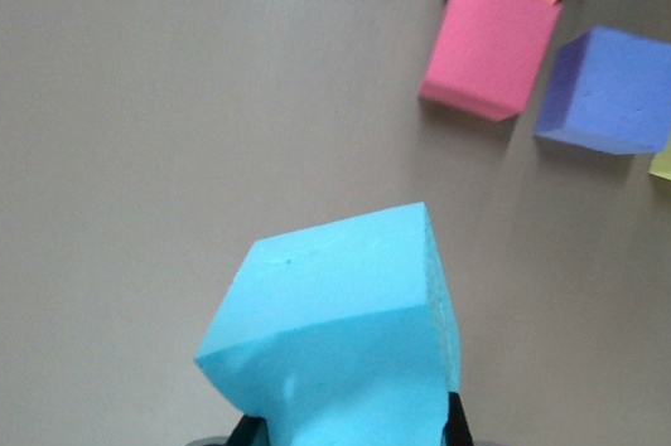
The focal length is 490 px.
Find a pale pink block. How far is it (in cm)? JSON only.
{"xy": [495, 33], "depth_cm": 27.1}
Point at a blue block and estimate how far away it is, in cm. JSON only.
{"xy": [613, 97], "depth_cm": 27.8}
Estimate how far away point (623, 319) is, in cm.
36.7
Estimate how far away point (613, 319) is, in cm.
36.6
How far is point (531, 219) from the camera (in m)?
0.352
